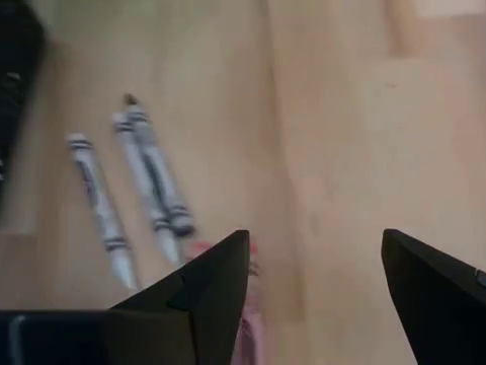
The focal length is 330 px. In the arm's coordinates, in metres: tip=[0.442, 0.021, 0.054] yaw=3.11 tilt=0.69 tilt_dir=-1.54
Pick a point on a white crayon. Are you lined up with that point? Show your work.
White crayon: at (84, 157)
Going straight down, the gripper lands at: (315, 260)
Gap right in the picture ≈ -0.128 m
Gap up in the picture ≈ 0.056 m
Picture right, in the arm's axes = (cos(yaw), sin(yaw)) = (cos(3.11), sin(3.11)) = (-1.000, 0.032)
Picture up, in the arm's axes = (-sin(yaw), cos(yaw)) = (-0.032, -1.000)
Move = gap right · picture right + gap up · picture up = -0.128 · (-1.000, 0.032) + 0.056 · (-0.032, -1.000) = (0.126, -0.060) m
Target = tip + move = (0.442, 0.021) + (0.126, -0.060) = (0.568, -0.039) m
Length of the move = √(0.126² + (-0.060)²) = 0.140 m
Lined up (within 0.02 m)? 0.140 ≥ 0.02, so no
